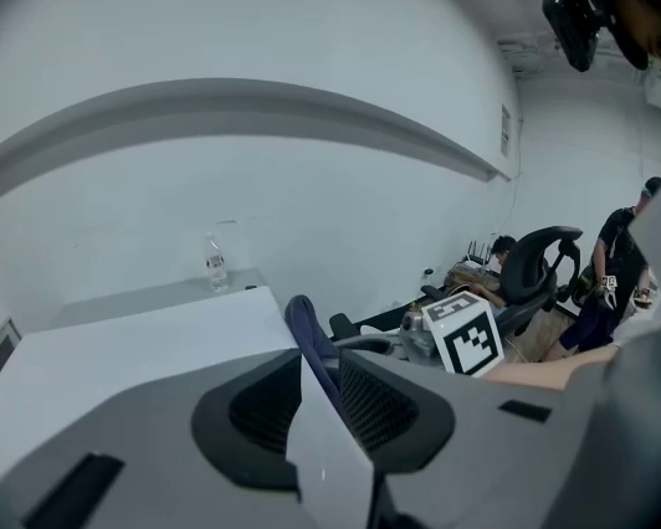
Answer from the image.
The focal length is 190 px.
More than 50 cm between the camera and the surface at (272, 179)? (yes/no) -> yes
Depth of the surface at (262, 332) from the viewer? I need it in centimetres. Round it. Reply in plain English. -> The distance from the camera to the surface at (262, 332) comes out to 18 cm.
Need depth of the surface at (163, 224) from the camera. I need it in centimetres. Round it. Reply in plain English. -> Looking through the camera, the surface at (163, 224) is about 55 cm away.
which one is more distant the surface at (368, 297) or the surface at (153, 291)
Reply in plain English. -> Of the surface at (368, 297) and the surface at (153, 291), the one farther from the camera is the surface at (368, 297).
